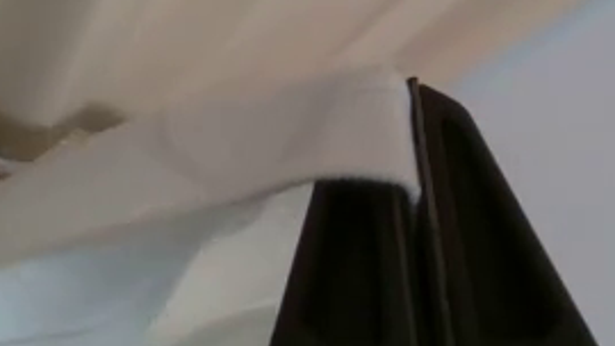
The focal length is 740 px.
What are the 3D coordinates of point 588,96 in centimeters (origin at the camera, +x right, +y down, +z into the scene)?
(37.1, -10.1, 94.5)

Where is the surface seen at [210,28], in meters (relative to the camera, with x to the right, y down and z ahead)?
(-0.125, -0.191, 0.968)

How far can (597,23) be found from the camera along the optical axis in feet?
3.03

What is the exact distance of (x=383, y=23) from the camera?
3.301ft

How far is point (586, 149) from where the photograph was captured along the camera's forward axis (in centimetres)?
95.2

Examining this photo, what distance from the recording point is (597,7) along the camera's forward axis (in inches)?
36.26

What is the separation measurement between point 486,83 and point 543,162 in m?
0.16

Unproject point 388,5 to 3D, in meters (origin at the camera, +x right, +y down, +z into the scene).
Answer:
(0.108, -0.220, 0.952)

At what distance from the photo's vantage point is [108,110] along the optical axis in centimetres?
120.0

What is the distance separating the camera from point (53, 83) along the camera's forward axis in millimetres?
1068

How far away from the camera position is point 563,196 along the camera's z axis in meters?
0.99

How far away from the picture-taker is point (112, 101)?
1.16 m

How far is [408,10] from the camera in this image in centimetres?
97.2
